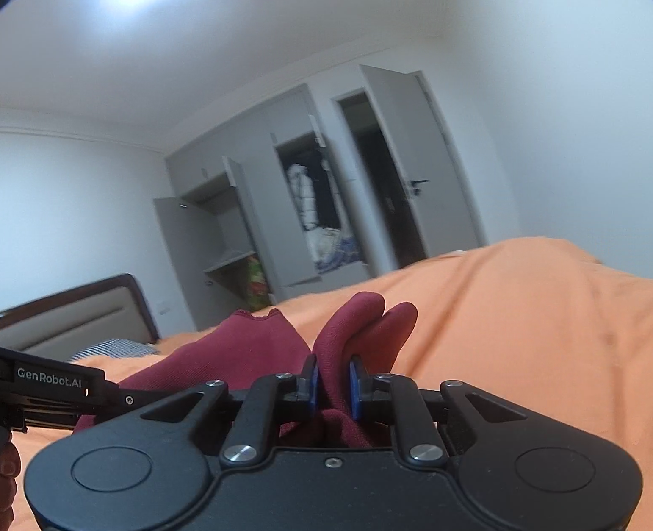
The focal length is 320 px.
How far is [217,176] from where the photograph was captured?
2.99 meters

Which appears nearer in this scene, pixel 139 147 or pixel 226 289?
pixel 139 147

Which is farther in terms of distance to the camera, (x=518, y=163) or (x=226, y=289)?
(x=226, y=289)

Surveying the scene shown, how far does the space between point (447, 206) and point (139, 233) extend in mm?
2625

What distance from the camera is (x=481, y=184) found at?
247.3 cm

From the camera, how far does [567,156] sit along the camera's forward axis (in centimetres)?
132.8

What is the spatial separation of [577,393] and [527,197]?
2.44 meters

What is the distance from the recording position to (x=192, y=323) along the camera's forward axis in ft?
9.17

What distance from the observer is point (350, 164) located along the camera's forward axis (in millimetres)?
2707

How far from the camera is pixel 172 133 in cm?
297.7

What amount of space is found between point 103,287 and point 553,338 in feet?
7.68

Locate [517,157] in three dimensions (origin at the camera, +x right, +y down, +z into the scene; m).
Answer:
(1.435, -0.841, 2.001)

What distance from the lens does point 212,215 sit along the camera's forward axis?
11.877 feet

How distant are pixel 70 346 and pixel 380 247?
8.181 ft

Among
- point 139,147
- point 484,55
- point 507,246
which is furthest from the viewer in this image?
point 139,147

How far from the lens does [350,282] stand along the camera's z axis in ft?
9.28

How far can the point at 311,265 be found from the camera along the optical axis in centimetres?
289.3

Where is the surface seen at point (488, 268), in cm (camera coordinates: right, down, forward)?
(30.3, 0.3, 54.4)

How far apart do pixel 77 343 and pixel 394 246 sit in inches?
103.61

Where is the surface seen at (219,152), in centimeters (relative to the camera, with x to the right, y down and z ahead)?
(-107.1, -114.3, 294.1)

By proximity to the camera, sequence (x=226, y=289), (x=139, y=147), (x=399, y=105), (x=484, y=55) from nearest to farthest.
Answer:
1. (x=484, y=55)
2. (x=399, y=105)
3. (x=139, y=147)
4. (x=226, y=289)

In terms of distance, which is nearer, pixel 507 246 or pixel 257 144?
pixel 507 246

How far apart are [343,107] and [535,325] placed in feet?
9.59
